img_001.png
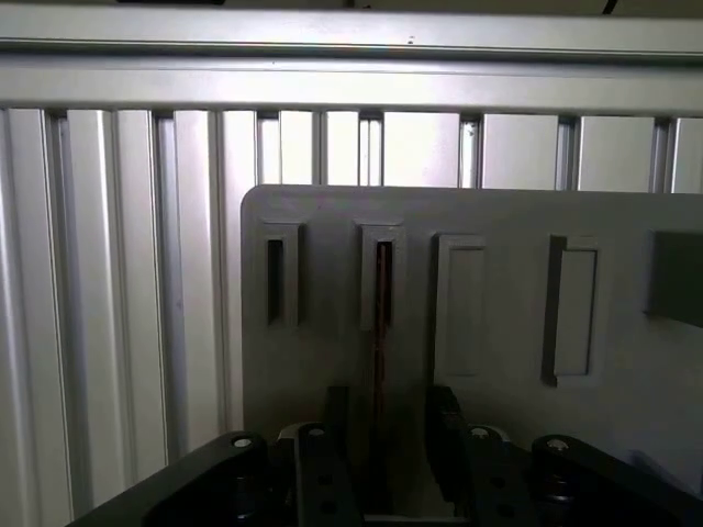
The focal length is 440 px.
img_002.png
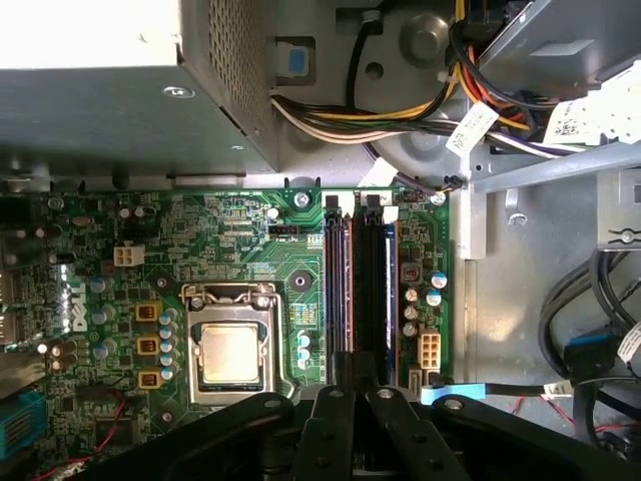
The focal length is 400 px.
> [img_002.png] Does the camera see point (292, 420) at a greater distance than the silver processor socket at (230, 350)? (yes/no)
No
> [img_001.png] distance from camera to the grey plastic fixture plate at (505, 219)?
Around 16.4 cm
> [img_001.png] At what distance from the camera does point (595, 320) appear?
Around 16.3 cm
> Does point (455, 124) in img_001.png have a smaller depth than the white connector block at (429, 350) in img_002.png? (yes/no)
Yes
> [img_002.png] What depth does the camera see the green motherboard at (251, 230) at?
Around 21.3 cm
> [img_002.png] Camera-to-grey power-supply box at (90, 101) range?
Around 8.7 cm
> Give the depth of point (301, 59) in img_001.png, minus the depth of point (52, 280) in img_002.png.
-4.8 cm
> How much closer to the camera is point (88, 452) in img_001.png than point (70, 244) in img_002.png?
3.5 cm
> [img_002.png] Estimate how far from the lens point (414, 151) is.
Around 22.1 cm
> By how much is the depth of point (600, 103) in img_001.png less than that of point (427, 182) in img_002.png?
5.0 cm
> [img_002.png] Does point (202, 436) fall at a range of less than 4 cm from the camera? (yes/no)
No
